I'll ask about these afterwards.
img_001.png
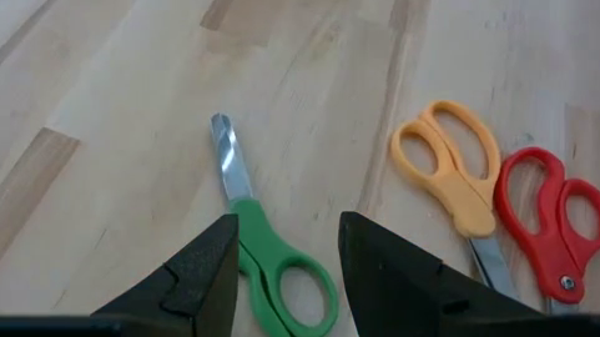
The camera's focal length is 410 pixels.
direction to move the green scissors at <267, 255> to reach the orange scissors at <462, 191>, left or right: right
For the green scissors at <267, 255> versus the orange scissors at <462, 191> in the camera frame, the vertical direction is down.
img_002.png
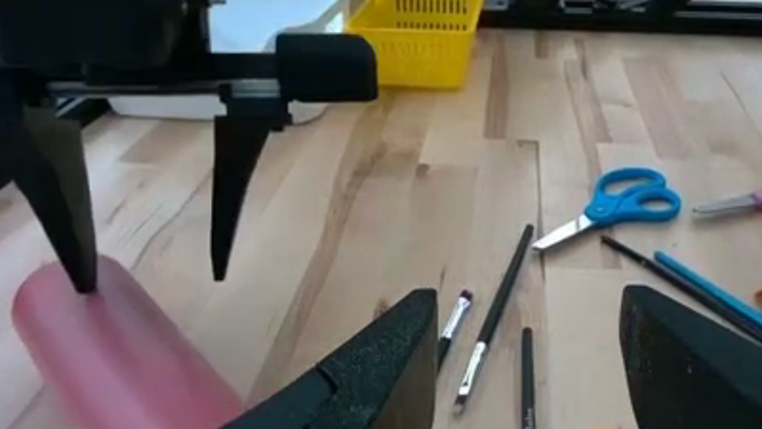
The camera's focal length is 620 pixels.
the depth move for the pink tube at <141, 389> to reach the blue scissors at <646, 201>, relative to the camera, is farther
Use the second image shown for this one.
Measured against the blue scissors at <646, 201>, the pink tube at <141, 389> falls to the left in the image.
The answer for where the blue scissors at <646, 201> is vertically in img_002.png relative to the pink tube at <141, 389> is up.
